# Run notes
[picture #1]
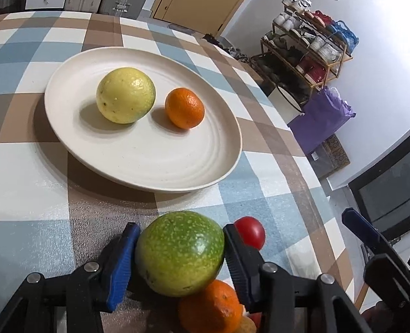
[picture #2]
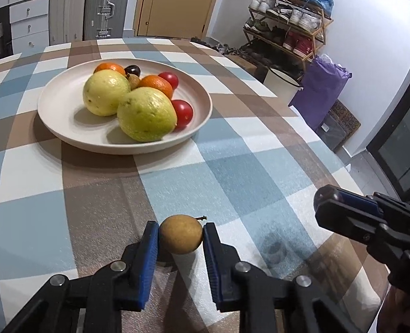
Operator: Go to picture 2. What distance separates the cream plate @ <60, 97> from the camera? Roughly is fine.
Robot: Its depth is about 0.23 m.
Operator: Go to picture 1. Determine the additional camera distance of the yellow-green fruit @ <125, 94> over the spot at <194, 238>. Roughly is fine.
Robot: Close to 0.06 m.
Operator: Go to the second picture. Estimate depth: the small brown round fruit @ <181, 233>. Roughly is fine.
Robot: Approximately 0.12 m.
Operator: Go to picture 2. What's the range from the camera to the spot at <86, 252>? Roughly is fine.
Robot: Depth: 0.13 m.
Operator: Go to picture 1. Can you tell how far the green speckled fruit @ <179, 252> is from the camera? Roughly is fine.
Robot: I'd estimate 0.10 m.
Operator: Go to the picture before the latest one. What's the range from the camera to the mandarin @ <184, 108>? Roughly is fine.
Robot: 0.23 m from the camera.
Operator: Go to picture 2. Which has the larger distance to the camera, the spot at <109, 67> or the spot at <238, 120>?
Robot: I'd go with the spot at <238, 120>.
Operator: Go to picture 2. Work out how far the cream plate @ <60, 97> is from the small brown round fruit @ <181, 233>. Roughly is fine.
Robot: Somewhere around 0.26 m.
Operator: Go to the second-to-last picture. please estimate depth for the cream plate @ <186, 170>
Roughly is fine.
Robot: Roughly 0.22 m.
